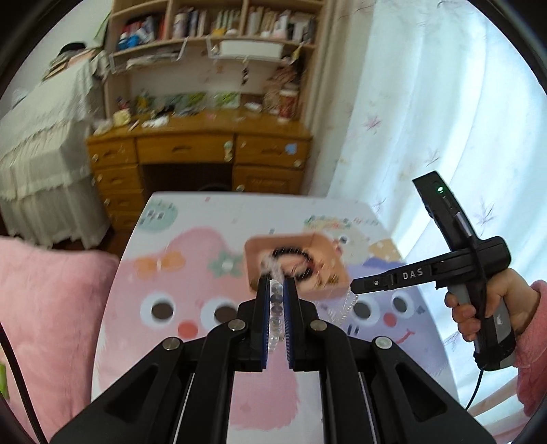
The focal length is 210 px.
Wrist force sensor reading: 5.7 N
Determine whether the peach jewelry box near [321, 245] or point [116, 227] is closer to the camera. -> The peach jewelry box near [321, 245]
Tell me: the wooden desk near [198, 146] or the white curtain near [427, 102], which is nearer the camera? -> The white curtain
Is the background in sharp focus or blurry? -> The background is blurry, with soft outlines on the things at the back of the room.
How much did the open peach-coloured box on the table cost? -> The photo can't show what the box cost, so I can't tell.
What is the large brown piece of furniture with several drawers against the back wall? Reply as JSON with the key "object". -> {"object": "wooden desk"}
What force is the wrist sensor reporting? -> The wrist force sensor is reporting 5.7 N.
